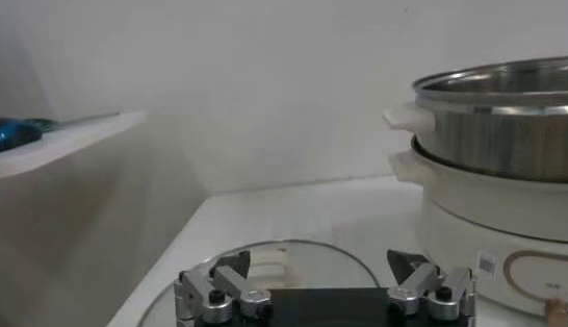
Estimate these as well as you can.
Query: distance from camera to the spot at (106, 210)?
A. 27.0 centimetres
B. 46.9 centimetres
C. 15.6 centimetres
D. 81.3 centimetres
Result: D. 81.3 centimetres
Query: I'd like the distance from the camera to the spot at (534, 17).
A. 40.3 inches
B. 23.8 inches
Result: B. 23.8 inches
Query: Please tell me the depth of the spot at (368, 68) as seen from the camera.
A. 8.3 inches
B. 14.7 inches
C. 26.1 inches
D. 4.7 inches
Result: C. 26.1 inches
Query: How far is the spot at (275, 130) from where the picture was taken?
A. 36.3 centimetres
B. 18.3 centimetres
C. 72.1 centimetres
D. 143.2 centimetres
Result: C. 72.1 centimetres
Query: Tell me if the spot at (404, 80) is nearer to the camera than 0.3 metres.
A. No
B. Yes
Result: A. No
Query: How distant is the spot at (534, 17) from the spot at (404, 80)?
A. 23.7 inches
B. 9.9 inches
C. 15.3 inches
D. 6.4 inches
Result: B. 9.9 inches
